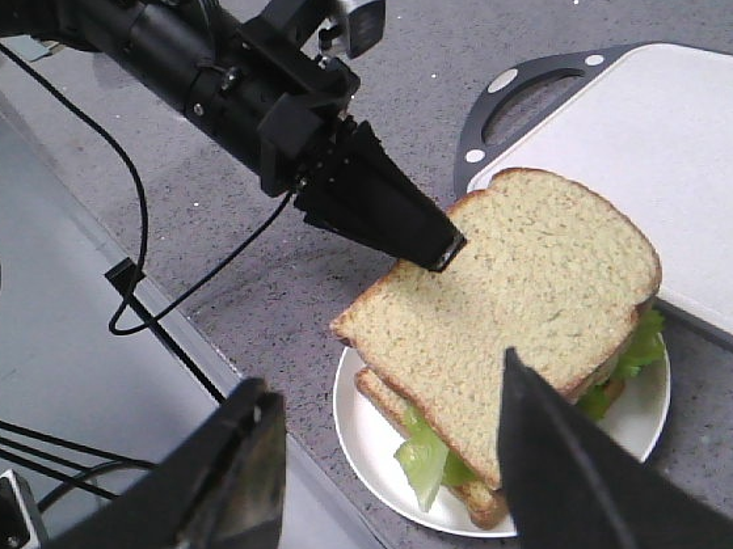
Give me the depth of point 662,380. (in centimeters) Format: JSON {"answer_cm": 32.6}
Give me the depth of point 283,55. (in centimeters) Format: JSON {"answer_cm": 30.1}
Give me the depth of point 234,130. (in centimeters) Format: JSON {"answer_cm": 31.0}
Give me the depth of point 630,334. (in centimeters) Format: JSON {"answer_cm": 29.4}
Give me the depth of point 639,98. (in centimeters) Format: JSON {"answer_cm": 50.6}
